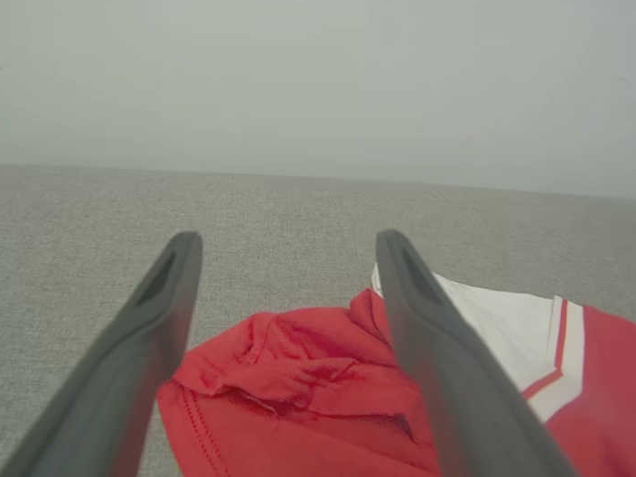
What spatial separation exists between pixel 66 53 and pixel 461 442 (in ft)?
1.952

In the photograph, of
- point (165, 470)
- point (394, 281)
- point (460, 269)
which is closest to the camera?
point (394, 281)

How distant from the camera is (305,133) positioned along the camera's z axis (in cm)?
58.9

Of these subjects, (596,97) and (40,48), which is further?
(596,97)

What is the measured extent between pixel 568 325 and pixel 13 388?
309 millimetres

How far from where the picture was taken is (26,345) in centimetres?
23.3

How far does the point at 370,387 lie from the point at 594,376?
128mm

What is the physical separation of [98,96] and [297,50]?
0.255 metres

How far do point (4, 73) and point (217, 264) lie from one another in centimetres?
42.7

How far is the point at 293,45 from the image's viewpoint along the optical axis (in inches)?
20.59

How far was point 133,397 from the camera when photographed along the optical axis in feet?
0.227

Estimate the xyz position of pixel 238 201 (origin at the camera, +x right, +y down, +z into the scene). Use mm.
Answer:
(-71, -33, 390)

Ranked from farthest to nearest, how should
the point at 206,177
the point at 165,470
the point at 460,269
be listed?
the point at 206,177 > the point at 460,269 > the point at 165,470

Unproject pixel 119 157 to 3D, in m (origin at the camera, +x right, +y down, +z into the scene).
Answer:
(-0.267, -0.109, 0.580)

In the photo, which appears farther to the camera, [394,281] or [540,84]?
[540,84]

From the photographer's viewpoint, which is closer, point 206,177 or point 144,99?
point 206,177

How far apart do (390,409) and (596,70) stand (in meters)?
0.588

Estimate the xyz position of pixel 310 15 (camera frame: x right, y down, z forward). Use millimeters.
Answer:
(-10, -262, 506)

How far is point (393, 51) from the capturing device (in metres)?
0.539

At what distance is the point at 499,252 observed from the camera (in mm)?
356

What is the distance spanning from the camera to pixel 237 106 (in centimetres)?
55.8

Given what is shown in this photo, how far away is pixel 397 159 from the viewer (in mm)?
625

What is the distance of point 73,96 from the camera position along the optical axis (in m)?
0.529
